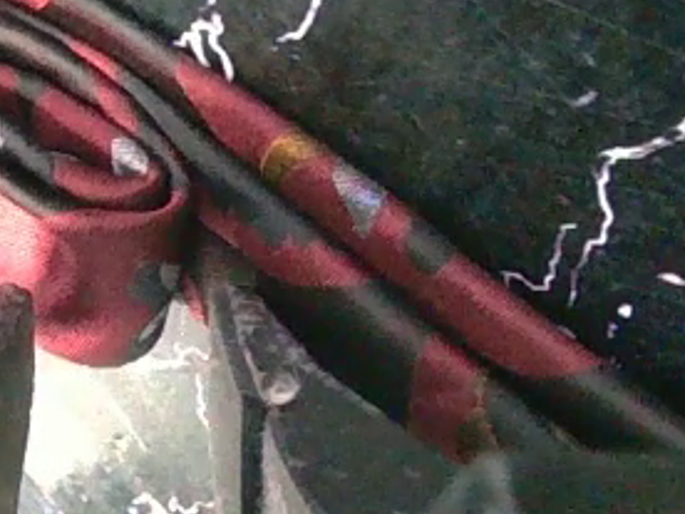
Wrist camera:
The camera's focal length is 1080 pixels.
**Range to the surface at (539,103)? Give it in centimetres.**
approximately 11.1 centimetres

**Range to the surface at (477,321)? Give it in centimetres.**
approximately 12.7 centimetres

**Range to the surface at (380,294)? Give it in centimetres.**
approximately 13.2 centimetres

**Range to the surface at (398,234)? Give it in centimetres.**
approximately 12.9 centimetres

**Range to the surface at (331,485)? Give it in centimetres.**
approximately 7.9 centimetres

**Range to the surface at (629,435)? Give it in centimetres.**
approximately 12.0 centimetres

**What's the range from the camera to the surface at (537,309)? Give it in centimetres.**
approximately 12.7 centimetres

